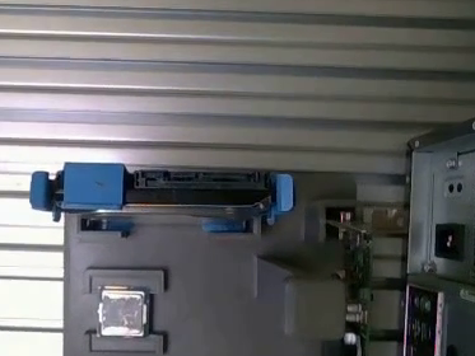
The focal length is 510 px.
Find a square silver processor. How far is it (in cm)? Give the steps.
Location: (122, 305)
Endpoints: (98, 312), (147, 312)
Size in the image = 147 − 98 = 49 px
True size ≈ 3.5 cm
Depth = focal length × true size / size in the image = 510 × 3.5 / 49 = 36.4 cm
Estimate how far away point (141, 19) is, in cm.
37.7
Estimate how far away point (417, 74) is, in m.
0.377
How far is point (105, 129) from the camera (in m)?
0.378
